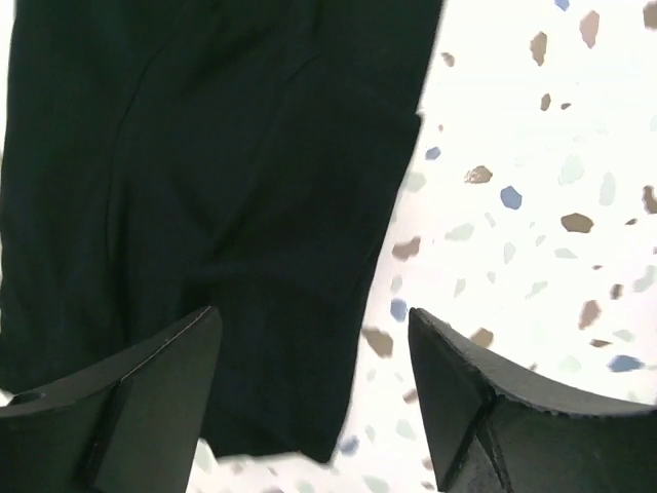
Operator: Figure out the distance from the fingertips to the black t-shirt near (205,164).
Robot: About 5.7 inches.
